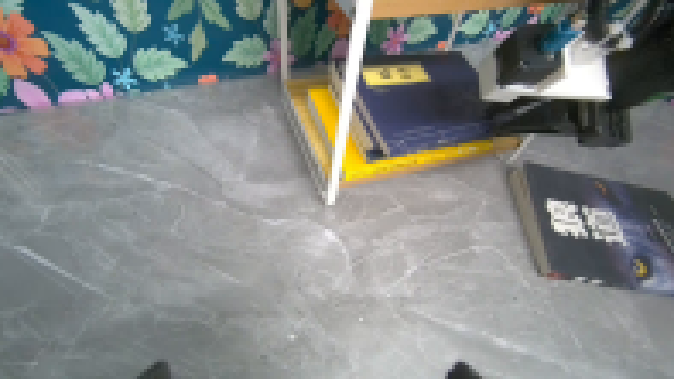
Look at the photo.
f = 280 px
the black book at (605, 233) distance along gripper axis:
24.0 centimetres.
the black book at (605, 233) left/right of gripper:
Right.
